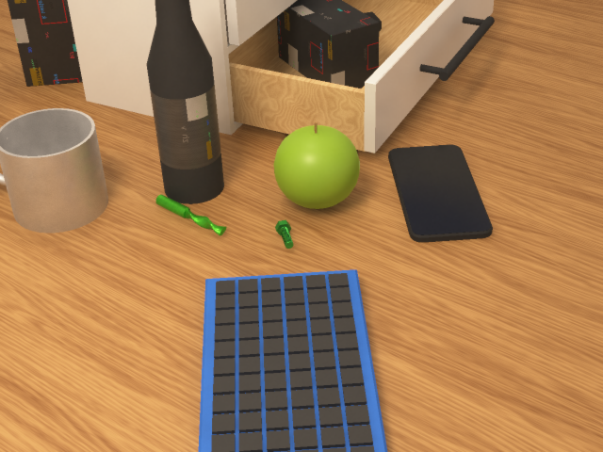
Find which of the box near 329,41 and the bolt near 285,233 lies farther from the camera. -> the box
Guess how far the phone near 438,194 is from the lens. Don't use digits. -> ninety-one centimetres
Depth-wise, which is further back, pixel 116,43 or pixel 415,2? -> pixel 415,2
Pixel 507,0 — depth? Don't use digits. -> one hundred thirty centimetres
